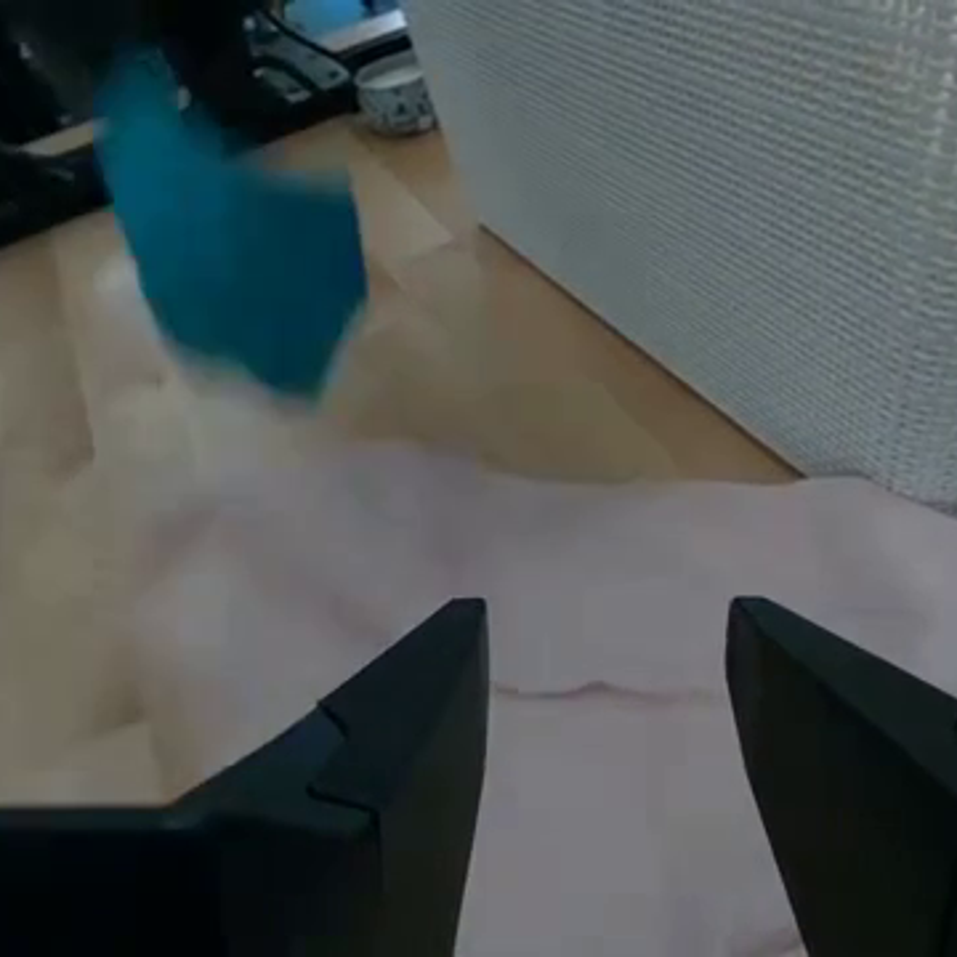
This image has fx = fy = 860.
(1) Were the photo reflected across its vertical midline, where would the pale pink garment at (325, 548) end up, left or right?
Solution: right
(2) Turning the image 90 degrees counterclockwise, in which half would the teal garment at (243, 235) land, top or bottom?
Solution: bottom
